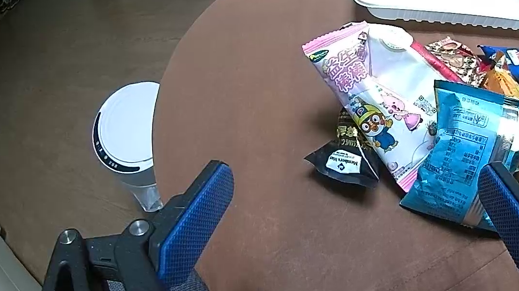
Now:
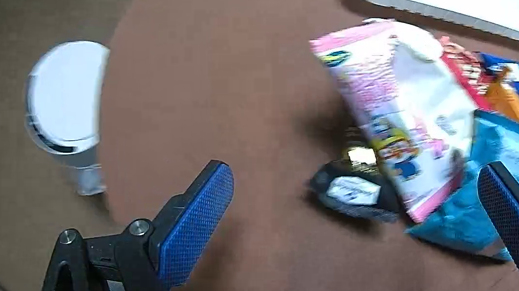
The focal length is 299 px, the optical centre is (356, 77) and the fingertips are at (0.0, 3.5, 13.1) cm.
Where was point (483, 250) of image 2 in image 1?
[466, 217]
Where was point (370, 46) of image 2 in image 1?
[344, 43]
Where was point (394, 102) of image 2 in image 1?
[362, 83]
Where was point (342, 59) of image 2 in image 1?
[322, 56]
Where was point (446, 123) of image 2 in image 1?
[426, 102]
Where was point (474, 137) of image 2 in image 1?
[438, 106]
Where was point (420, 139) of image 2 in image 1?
[390, 112]
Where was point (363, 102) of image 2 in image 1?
[341, 86]
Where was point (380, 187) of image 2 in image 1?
[362, 157]
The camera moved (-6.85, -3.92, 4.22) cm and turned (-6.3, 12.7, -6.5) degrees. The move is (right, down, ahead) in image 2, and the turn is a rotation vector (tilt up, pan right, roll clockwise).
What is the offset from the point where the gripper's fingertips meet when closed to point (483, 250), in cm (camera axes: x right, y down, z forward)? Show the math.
Same point in image 1: (466, 217)
Lens distortion: too large to triangulate
Estimated depth ≈ 18.2 cm
Right of the camera ≈ 9.6 cm
Down from the camera ≈ 13.0 cm
From the fingertips = (right, down, depth) − fingertips = (9.6, 13.0, 18.2) − (0.0, 3.5, 13.1) = (9.6, 9.5, 5.1) cm
If I closed now, would that point be between the fingertips? no
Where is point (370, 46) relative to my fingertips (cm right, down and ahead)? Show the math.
Same point in image 1: (344, 43)
Lens distortion: small
Corrected for the turn = (344, 43) rotated by (6.3, -12.7, 6.5) degrees = (281, 2)
Shift in x = 281 − 370 = -89 px
Pixels from centre = 281 − 356 = -75 px
Depth = (focal length × move right − pixels from centre × move ahead) / shift = (299 × (-6.85) − (-75) × 4.22) / (-89) = (-2048.15 − (-316.5)) / (-89) = -1731.65 / (-89) = 19.5 cm
Right of the camera = (x − centre x) × depth / focal length = (370 − 356) × 19.5 / 299 = 0.9 cm
Down from the camera = (y − centre y) × depth / focal length = (46 − 77) × 19.5 / 299 = -2.0 cm
From the fingertips = (right, down, depth) − fingertips = (0.9, -2.0, 19.5) − (0.0, 3.5, 13.1) = (0.9, -5.5, 6.4) cm
If I closed now, would that point be between the fingertips? no
